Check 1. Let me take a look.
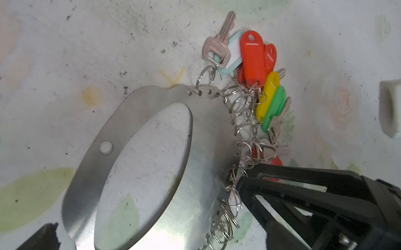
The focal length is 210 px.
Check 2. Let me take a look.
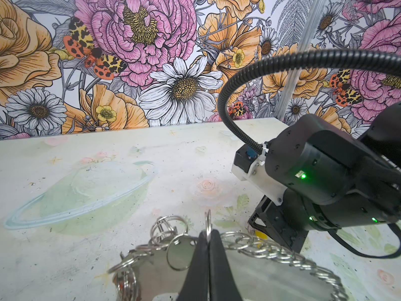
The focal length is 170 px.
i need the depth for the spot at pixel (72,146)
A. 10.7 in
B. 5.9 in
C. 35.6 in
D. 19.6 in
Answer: D
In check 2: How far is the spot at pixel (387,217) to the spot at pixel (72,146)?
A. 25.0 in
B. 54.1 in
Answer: A
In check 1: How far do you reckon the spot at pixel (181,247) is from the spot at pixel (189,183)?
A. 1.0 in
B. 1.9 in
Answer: B
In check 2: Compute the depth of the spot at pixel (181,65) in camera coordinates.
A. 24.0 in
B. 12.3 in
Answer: A
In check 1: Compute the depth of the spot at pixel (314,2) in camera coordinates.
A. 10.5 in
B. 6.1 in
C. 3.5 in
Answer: A
